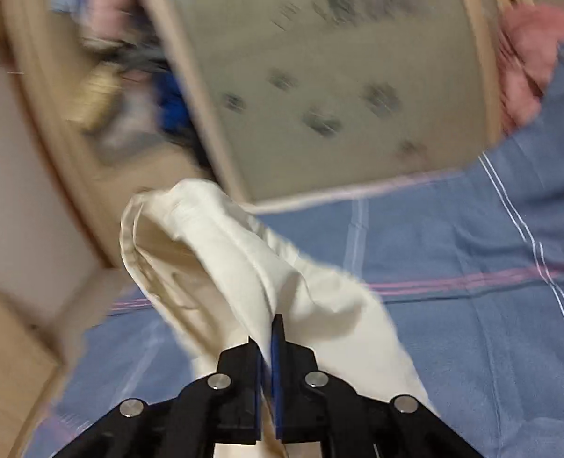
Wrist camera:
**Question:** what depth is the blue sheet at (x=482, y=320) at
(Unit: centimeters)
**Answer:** 26.4cm.

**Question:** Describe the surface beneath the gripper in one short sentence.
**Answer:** It is a blue fabric sheet with pink and white stripes, apparently spread over a bed.

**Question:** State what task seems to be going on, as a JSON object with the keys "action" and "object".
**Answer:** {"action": "picking up or handling", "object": "cream cloth"}

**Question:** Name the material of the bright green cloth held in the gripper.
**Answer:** The cloth is cream, not green; it looks like fabric.

